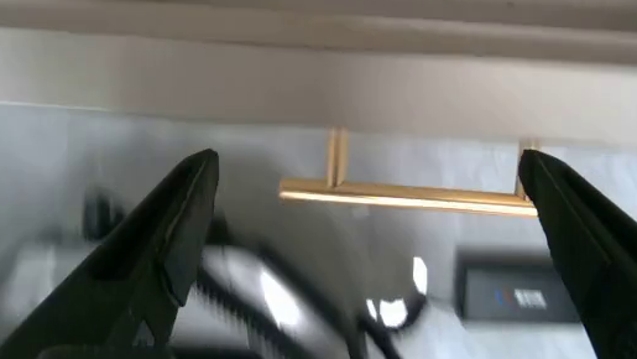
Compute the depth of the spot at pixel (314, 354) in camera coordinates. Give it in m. It's about 0.431 m away.
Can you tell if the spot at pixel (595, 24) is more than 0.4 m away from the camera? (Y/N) N
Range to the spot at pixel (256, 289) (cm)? It's roughly 43.6 cm from the lens.
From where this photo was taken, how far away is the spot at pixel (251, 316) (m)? Around 0.429 m.
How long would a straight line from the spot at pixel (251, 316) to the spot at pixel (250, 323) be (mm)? The distance is about 8 mm.
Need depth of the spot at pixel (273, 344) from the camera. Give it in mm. Looks like 427 mm.
